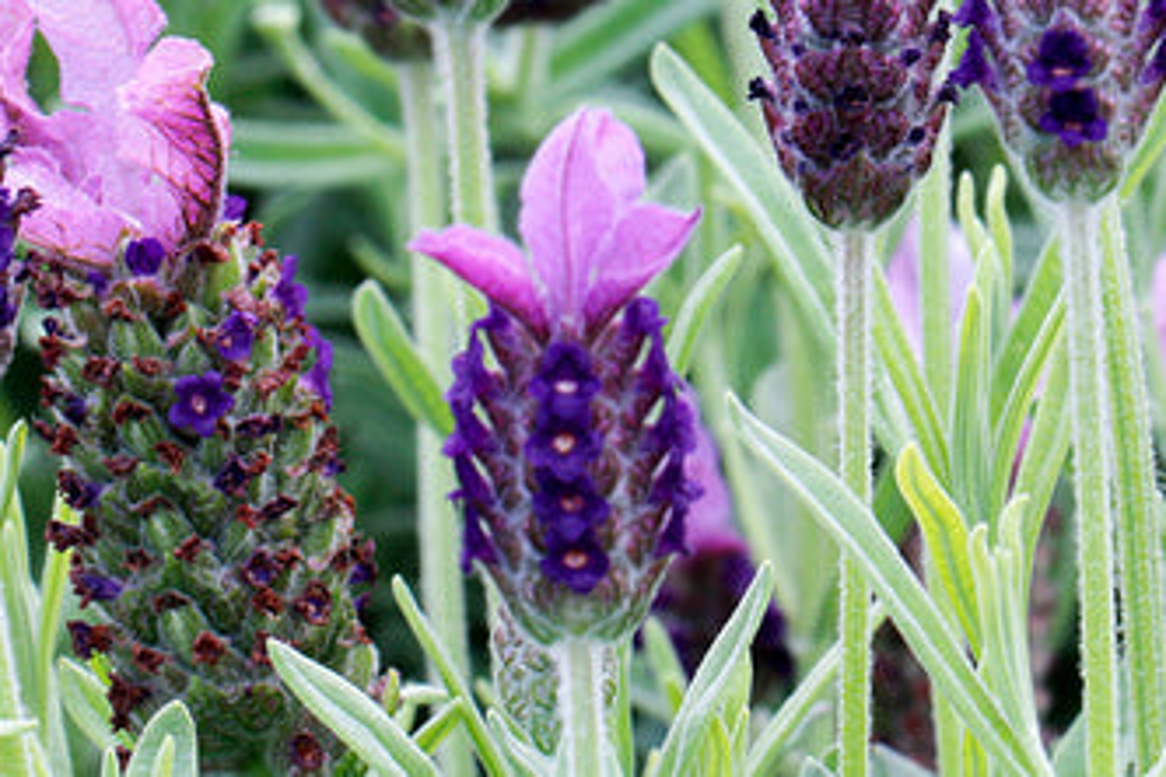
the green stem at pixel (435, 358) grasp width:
0.2 centimeters
